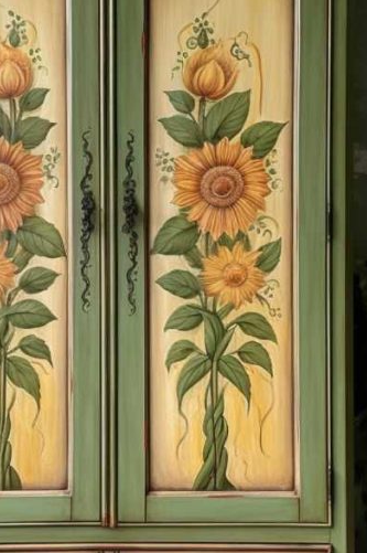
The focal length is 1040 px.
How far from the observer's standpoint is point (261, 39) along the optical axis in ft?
8.29

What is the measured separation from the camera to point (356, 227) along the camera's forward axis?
129 inches

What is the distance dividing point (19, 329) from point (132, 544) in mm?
594

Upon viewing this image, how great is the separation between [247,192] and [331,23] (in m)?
0.45

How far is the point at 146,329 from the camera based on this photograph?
254cm

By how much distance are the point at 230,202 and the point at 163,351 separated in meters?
0.40

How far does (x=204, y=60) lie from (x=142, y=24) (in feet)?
0.56

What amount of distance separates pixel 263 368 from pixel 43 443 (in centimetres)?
57

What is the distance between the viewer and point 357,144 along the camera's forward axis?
326 cm

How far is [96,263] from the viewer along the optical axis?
8.27ft

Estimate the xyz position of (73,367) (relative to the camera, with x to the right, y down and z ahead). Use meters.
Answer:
(-0.27, 0.22, 2.53)

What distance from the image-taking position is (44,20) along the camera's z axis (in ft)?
8.17

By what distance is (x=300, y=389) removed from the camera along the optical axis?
256 centimetres

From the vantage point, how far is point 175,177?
253cm

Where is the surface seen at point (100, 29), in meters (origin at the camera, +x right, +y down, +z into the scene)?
(-0.20, -0.60, 2.49)

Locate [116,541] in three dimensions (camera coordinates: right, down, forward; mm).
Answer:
(-165, 646, 2536)

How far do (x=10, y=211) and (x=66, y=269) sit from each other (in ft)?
0.65

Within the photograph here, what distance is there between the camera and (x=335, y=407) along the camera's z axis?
2573 mm
